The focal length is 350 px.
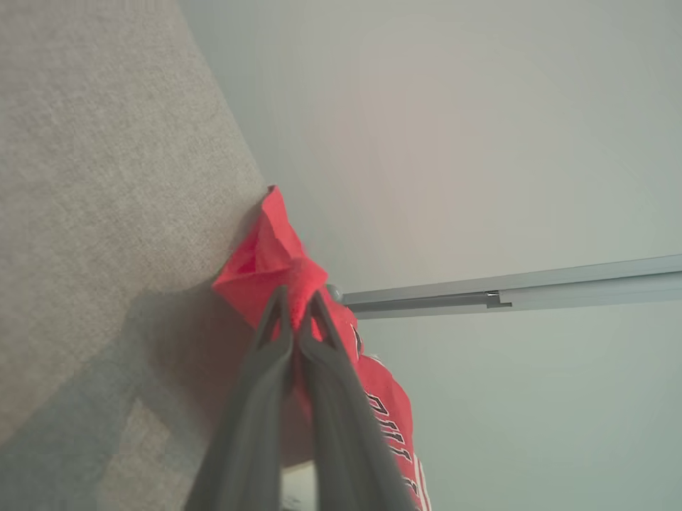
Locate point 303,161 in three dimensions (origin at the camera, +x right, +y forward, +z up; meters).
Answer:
(-0.054, 0.502, 0.134)

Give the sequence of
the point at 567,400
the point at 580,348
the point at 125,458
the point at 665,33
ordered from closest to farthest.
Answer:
1. the point at 125,458
2. the point at 665,33
3. the point at 580,348
4. the point at 567,400

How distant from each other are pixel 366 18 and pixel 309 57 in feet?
0.25

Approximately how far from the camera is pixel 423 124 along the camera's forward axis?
0.44 meters

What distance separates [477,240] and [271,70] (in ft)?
1.17

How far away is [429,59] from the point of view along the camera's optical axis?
1.309ft

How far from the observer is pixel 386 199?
509mm

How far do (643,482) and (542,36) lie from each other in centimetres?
88.2

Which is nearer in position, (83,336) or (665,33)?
(83,336)

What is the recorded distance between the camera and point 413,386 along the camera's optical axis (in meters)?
0.75

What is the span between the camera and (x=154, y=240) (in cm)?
13.2

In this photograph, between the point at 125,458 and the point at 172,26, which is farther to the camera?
the point at 172,26

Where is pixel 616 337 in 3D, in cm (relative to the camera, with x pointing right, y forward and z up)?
(41.2, 55.1, -12.4)

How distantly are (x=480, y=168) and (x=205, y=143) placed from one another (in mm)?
371

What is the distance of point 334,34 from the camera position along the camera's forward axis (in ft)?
1.32

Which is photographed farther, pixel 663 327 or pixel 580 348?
pixel 580 348

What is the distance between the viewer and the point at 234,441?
5.6 centimetres

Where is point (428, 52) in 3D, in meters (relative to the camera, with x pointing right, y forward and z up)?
(0.094, 0.395, 0.220)

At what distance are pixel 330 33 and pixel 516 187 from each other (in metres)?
0.29

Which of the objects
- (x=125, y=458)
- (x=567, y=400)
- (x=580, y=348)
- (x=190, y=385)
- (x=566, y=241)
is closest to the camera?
(x=125, y=458)

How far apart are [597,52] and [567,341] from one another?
41.3 centimetres

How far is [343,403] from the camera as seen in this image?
66 mm

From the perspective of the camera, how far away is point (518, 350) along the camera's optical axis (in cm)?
61.6
